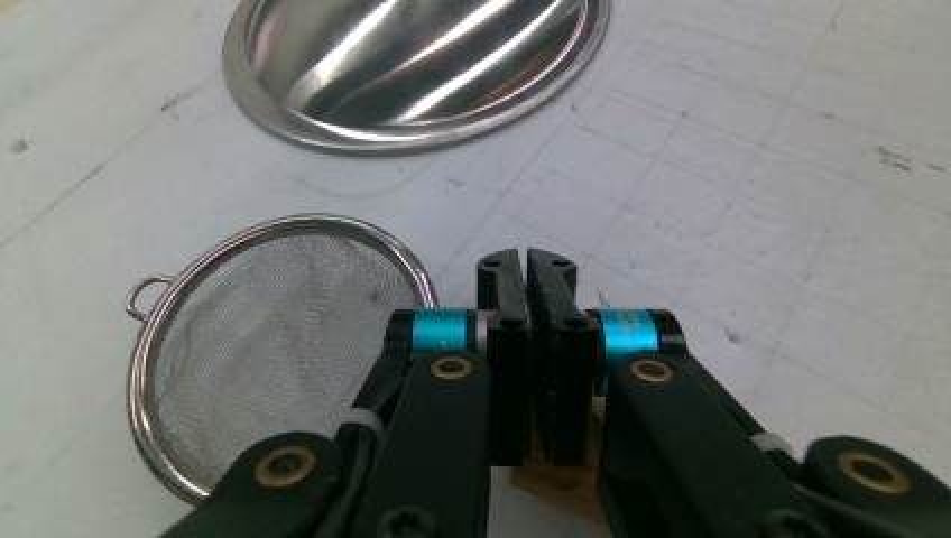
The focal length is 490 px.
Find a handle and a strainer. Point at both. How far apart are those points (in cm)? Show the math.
Handle: at (155, 279), depth ≈ 13.8 cm
Strainer: at (259, 346), depth ≈ 12.5 cm
Offset across the image ≈ 4.0 cm
Depth offset = 13.8 − 12.5 = 1.3 cm
Distance = √(offset across the image² + depth offset²) = √(4.0² + 1.3²) = 4.2 cm
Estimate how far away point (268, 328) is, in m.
0.127
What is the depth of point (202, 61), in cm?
18.7
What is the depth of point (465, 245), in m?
0.134
